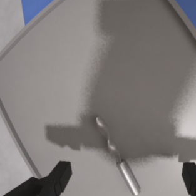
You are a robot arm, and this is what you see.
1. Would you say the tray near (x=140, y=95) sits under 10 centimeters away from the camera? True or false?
false
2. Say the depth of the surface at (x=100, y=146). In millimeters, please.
204 millimeters
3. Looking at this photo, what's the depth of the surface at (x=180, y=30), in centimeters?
16.8 centimeters
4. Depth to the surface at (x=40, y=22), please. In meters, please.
0.220 meters
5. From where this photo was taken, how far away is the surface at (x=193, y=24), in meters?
0.166 meters
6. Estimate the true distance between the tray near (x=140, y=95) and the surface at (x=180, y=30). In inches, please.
2.9 inches
